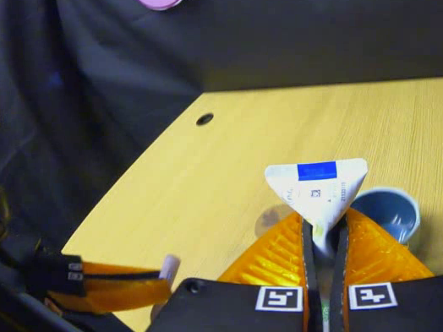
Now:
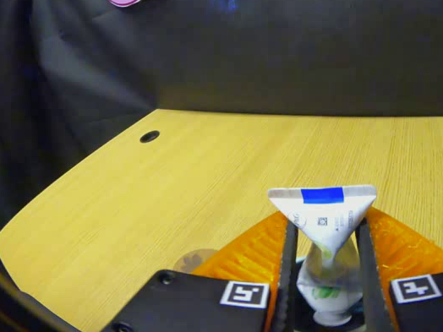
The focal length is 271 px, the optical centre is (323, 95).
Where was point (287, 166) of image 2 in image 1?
[331, 131]
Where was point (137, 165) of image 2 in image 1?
[198, 147]
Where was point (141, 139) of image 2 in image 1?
[197, 123]
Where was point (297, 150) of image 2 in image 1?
[339, 116]
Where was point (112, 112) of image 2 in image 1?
[162, 103]
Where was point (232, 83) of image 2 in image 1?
[274, 65]
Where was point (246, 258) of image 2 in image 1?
on the gripper
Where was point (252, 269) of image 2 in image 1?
on the gripper
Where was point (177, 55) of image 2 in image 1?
[220, 46]
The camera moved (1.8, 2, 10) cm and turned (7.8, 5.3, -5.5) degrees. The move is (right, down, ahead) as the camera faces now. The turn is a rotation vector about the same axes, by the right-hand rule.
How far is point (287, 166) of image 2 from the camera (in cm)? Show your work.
In image 1: (331, 131)
Lens distortion: too large to triangulate
Depth ~ 40.2 cm
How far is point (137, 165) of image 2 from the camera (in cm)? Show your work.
In image 1: (198, 147)
Lens distortion: too large to triangulate
Depth ~ 42.2 cm
